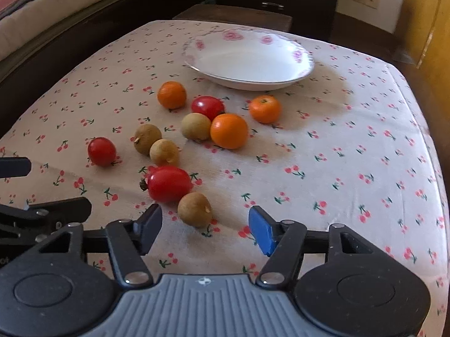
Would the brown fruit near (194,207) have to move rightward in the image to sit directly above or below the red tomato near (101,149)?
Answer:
no
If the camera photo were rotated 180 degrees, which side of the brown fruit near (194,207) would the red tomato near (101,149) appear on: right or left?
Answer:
right
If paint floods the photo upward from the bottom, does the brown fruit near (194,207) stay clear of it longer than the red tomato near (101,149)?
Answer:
no
